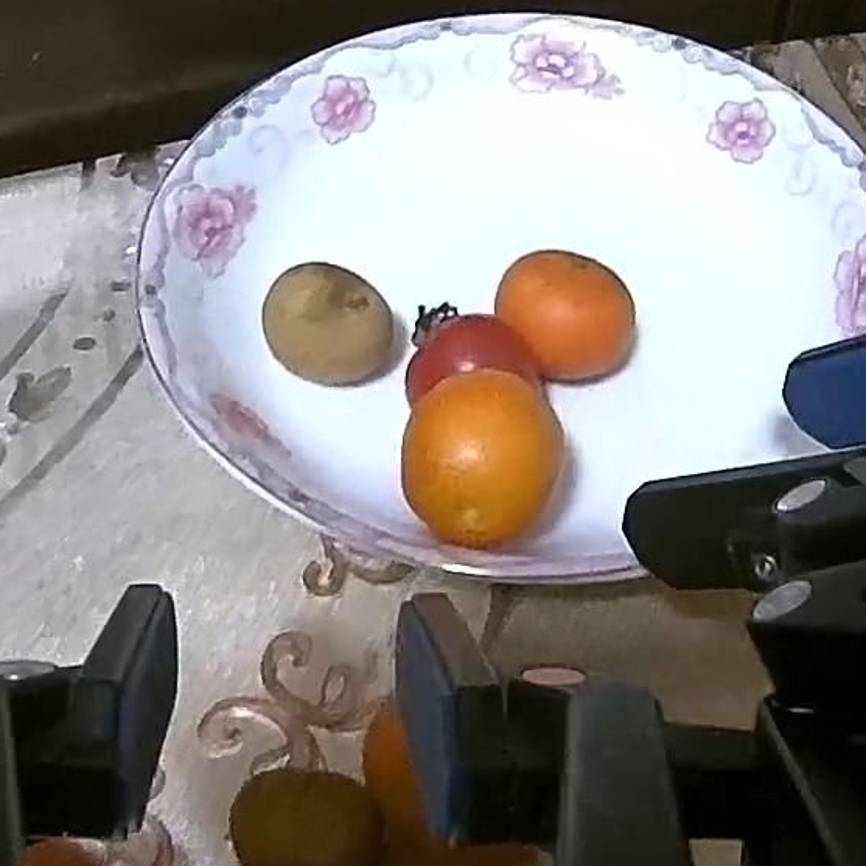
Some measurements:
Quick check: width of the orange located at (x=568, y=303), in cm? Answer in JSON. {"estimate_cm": 3.2}
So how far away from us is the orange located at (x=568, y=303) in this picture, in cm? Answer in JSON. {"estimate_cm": 24.2}
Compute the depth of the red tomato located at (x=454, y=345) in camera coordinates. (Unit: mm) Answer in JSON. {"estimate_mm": 234}
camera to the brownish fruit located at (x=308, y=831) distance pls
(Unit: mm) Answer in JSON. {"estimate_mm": 178}
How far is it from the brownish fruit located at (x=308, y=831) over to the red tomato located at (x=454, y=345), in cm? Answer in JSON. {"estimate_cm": 10.2}
